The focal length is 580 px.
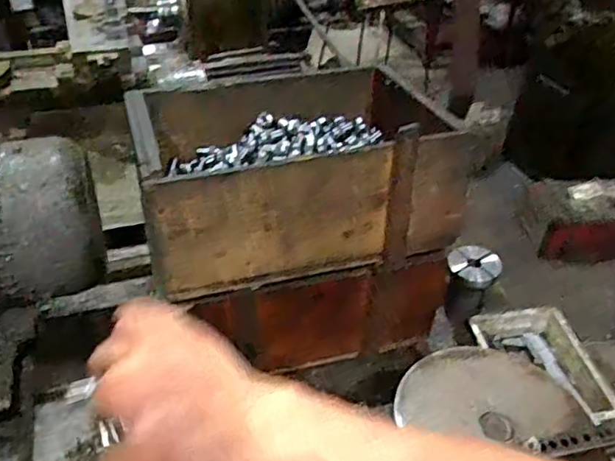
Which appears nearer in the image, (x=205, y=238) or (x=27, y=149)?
(x=205, y=238)

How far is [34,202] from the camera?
2.017ft

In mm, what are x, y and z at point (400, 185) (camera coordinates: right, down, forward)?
(99, -48, 631)

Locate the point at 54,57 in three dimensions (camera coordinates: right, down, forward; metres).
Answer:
(-0.553, -0.379, 1.247)

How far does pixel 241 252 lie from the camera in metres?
0.61

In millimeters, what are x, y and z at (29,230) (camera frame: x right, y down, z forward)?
(-300, 0, 614)

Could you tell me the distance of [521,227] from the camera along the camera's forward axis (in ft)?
7.77

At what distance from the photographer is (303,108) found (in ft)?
2.73

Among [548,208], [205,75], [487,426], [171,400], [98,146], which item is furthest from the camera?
[548,208]

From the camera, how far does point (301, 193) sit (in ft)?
1.96

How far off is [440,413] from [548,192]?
1.80m

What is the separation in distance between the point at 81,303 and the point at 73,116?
0.50 metres

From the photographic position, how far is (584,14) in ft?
7.33

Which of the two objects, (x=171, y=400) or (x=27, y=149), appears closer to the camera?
(x=171, y=400)

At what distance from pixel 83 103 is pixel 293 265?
2.434 feet

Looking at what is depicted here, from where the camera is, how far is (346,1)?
133.5cm

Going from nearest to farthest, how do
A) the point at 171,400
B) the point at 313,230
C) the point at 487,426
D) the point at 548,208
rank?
1. the point at 171,400
2. the point at 487,426
3. the point at 313,230
4. the point at 548,208

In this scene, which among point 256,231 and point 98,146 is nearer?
point 256,231

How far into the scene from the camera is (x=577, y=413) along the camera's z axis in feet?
1.88

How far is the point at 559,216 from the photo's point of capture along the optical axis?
2.18 metres

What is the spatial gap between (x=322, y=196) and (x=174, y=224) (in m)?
0.15

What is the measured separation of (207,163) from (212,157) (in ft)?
0.04

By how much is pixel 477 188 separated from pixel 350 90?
178.2cm
